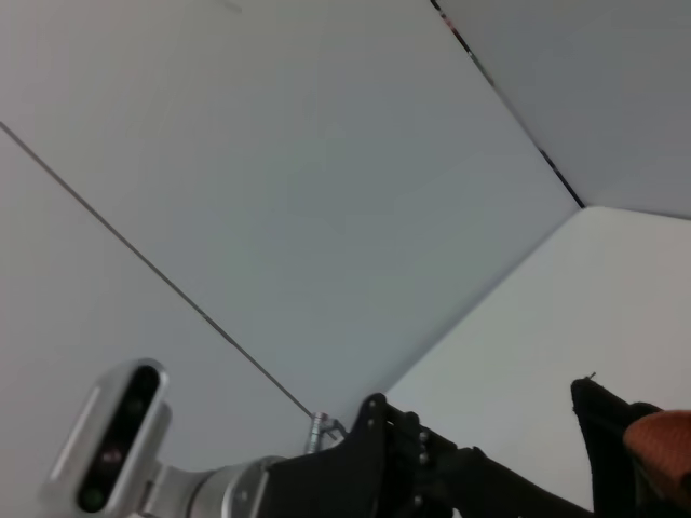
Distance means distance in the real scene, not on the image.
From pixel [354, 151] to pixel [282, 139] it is 8.0 cm.
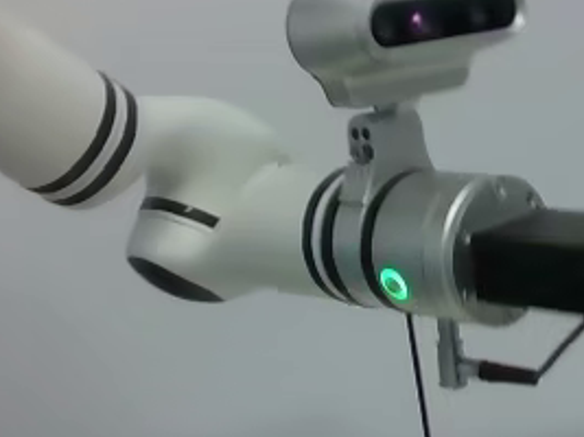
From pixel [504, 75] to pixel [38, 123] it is 38.6 cm.
